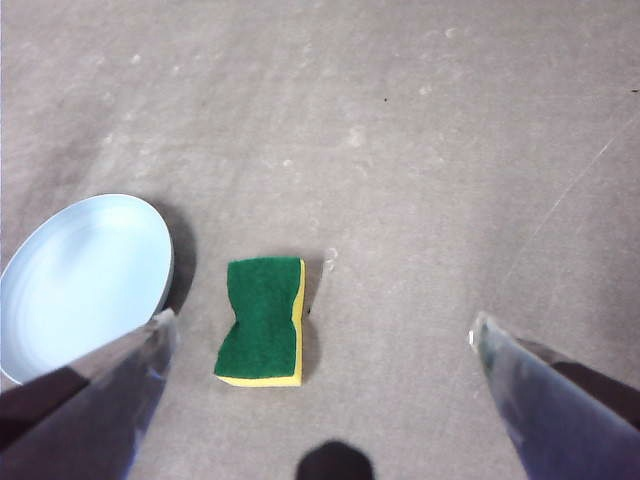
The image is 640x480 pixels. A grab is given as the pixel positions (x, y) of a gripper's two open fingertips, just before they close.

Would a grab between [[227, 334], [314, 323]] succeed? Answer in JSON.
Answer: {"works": true}

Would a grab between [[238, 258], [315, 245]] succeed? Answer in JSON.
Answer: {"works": false, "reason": "misses"}

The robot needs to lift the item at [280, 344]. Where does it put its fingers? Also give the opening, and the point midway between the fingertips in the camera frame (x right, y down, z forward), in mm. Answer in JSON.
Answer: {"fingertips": [[229, 326], [315, 322]], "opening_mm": 78, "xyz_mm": [-48, 73, 382]}

